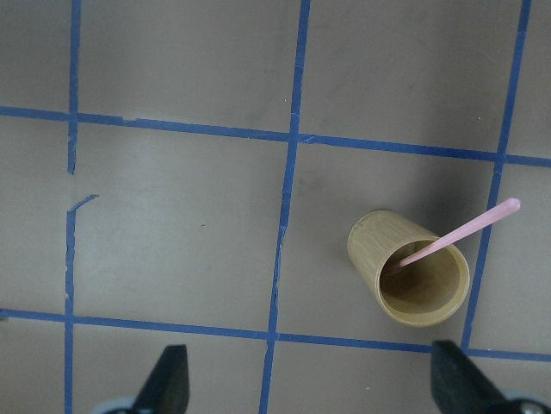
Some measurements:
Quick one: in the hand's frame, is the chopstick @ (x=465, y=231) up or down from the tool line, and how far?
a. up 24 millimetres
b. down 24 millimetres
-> a. up 24 millimetres
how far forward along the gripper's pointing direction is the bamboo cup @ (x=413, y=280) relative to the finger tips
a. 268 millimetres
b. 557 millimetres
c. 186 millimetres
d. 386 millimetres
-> a. 268 millimetres
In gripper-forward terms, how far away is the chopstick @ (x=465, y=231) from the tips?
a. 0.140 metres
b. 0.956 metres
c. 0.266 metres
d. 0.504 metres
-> a. 0.140 metres
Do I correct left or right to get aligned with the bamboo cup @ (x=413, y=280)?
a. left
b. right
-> b. right
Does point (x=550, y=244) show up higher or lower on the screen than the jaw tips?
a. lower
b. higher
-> b. higher
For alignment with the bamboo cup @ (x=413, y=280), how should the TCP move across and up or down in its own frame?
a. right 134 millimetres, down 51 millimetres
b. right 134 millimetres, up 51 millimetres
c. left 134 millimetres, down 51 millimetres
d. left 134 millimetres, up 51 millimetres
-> a. right 134 millimetres, down 51 millimetres
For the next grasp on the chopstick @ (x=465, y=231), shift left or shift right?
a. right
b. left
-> a. right
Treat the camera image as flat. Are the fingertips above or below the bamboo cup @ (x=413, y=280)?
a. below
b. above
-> a. below
